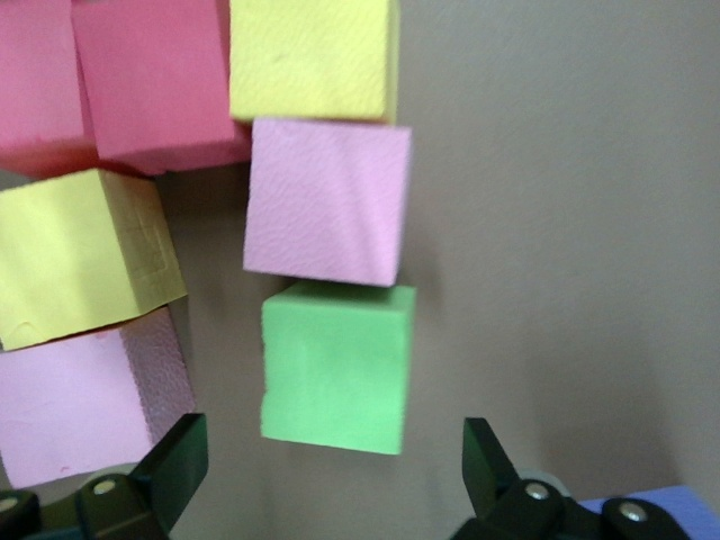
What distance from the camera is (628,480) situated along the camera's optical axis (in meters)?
0.23

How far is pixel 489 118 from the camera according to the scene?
0.21 metres

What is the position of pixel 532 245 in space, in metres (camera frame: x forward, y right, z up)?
(0.215, 0.084, 0.014)

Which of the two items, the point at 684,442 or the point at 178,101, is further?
the point at 684,442

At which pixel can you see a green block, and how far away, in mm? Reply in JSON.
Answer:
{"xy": [338, 366], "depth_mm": 169}

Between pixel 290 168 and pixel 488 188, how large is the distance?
0.10m

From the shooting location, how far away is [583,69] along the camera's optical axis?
0.660 feet

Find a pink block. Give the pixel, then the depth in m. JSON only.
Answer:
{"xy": [326, 203], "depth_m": 0.166}

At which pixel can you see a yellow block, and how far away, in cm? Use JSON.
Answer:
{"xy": [313, 56], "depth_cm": 15.6}

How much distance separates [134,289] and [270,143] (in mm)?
82

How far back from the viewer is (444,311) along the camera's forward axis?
0.737ft

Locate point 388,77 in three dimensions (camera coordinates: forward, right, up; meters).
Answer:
(0.160, 0.009, 0.073)

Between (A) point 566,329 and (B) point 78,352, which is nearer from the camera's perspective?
(B) point 78,352

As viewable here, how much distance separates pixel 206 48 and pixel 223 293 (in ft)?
0.40

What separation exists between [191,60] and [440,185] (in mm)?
121

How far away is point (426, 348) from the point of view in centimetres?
22.8

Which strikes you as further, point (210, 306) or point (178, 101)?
point (210, 306)

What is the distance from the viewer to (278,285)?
0.23m

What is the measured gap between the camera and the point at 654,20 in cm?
19.5

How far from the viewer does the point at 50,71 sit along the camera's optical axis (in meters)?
0.16
